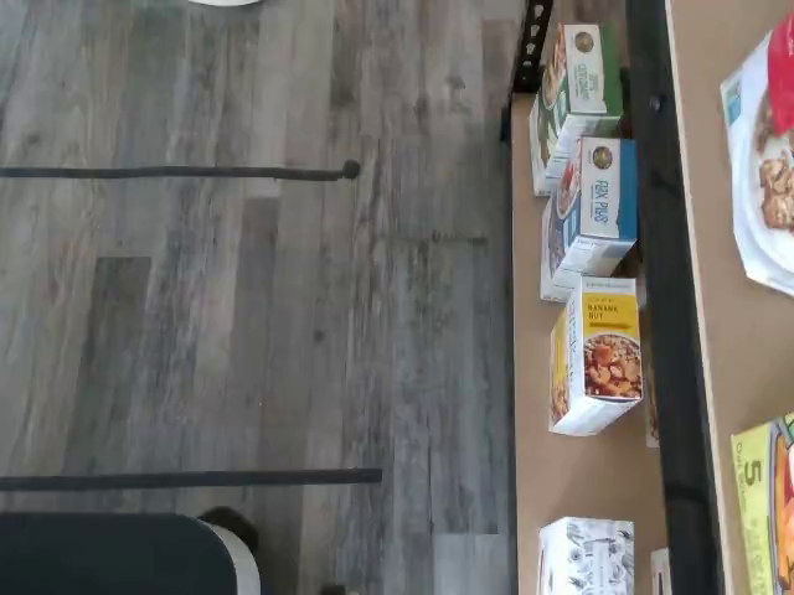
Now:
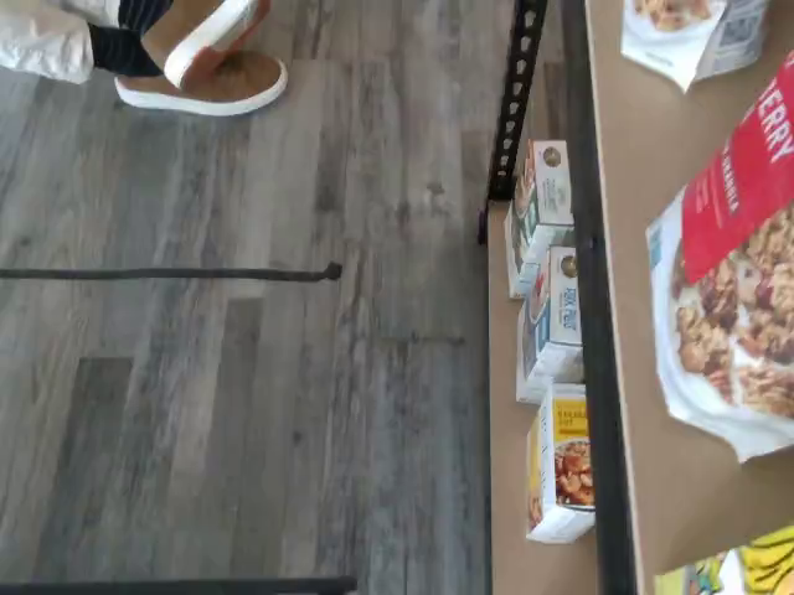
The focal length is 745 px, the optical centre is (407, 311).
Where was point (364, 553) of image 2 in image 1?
[387, 447]
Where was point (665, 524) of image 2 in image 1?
[739, 385]
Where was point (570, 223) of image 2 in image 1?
[602, 112]
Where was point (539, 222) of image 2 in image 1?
[569, 111]
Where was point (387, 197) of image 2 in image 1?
[405, 92]
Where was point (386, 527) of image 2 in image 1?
[409, 422]
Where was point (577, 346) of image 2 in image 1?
[608, 239]
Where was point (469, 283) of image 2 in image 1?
[490, 181]
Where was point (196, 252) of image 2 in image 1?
[209, 150]
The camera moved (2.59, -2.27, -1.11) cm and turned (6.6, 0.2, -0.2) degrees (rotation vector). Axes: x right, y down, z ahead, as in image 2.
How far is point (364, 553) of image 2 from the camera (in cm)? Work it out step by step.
Match in image 1: (387, 447)
Lens distortion: small
Corrected for the turn = (387, 447) rotated by (-6.6, -0.2, 0.2) degrees = (383, 538)
Parallax in x = 383 − 364 = 19 px
Pixels from centre = 383 − 407 = -24 px
Depth = (focal length × move right − pixels from centre × move ahead) ÷ parallax = (745 × 2.59 − (-24) × (-1.11)) ÷ 19 = (1929.55 − 26.64) ÷ 19 = 1902.91 ÷ 19 = 100.2 cm
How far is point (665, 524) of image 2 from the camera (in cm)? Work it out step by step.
Match in image 1: (739, 385)
Lens distortion: small
Corrected for the turn = (739, 385) rotated by (-6.6, -0.2, 0.2) degrees = (742, 474)
Parallax in x = 742 − 665 = 77 px
Pixels from centre = 742 − 407 = 335 px
Depth = (focal length × move right − pixels from centre × move ahead) ÷ parallax = (745 × 2.59 − 335 × (-1.11)) ÷ 77 = (1929.55 − (-371.85)) ÷ 77 = 2301.4 ÷ 77 = 29.9 cm
